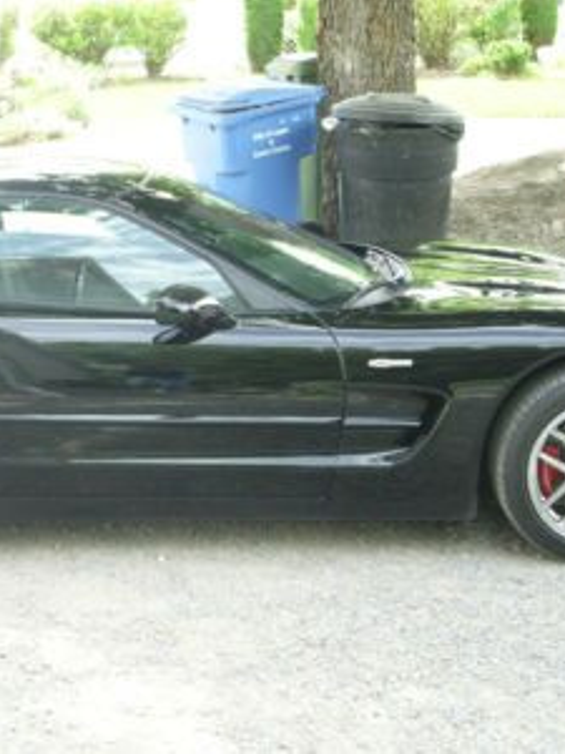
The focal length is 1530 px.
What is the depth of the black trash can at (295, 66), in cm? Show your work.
Edges: (264, 69), (319, 69)
Physical size ≈ 36.6 cm
Size in pixels = 319 − 264 = 55 px
Depth = focal length × physical size ÷ size in pixels = 1530 × 36.6 ÷ 55 = 1018.1 cm
